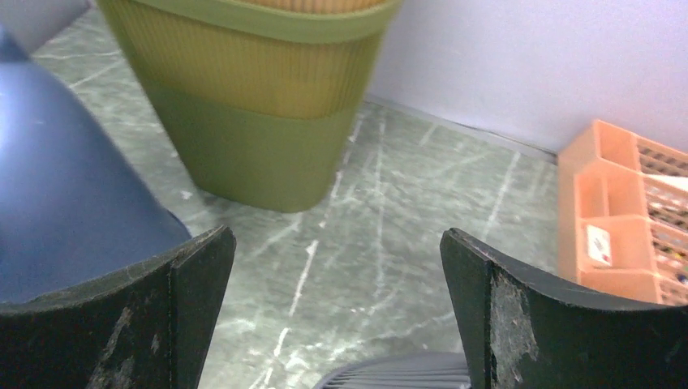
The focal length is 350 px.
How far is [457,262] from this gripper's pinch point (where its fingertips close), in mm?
50

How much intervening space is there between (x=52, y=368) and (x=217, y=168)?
350 mm

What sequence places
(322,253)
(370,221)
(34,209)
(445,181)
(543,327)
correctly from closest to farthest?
1. (543,327)
2. (34,209)
3. (322,253)
4. (370,221)
5. (445,181)

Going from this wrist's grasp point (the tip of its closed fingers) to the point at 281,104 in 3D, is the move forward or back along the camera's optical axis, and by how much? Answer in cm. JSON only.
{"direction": "forward", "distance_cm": 12.5}

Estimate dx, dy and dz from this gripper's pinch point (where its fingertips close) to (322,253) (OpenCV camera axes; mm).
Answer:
(-30, 58, 301)

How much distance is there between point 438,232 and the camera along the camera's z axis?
49.4 cm

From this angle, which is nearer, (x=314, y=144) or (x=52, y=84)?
(x=52, y=84)

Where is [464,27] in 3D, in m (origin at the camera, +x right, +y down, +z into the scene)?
(0.161, -0.232, 0.492)

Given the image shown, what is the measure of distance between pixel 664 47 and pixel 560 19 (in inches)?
5.29

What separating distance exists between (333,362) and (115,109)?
1.513ft

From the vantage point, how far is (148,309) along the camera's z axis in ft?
0.29

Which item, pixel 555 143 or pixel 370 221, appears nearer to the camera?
pixel 370 221

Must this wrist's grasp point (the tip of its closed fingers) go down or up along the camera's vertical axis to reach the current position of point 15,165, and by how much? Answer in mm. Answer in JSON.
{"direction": "up", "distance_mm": 32}

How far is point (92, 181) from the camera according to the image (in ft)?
0.68

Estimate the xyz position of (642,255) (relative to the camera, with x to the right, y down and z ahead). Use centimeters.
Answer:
(36.7, 7.9, 43.6)

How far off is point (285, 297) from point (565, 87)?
0.50 meters

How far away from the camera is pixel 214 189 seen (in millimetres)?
449

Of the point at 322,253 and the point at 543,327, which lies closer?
the point at 543,327

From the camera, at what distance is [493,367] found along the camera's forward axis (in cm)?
9.6

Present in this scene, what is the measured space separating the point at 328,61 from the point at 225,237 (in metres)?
0.15

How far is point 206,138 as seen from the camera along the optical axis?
0.34m

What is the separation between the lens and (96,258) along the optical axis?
8.44 inches

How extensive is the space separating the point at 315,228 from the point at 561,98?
429 millimetres

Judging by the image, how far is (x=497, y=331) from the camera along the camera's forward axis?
93 mm

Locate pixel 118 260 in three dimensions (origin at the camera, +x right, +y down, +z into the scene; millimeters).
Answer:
(-157, 46, 236)

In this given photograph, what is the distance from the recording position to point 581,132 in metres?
0.58

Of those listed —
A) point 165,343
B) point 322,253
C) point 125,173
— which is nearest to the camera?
point 165,343
